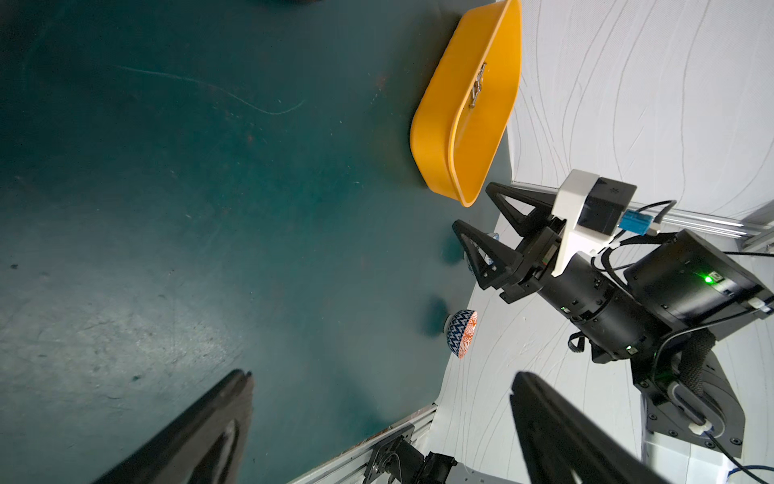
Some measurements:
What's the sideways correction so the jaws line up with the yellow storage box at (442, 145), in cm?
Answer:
Something like 6.4 cm right.
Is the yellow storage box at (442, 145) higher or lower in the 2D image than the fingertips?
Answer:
In the 2D image, the yellow storage box at (442, 145) appears higher than the fingertips.
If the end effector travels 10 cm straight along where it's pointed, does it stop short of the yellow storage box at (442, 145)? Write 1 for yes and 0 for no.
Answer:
1
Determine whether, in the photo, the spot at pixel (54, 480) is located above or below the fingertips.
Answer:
In the photo, the spot at pixel (54, 480) is below the fingertips.
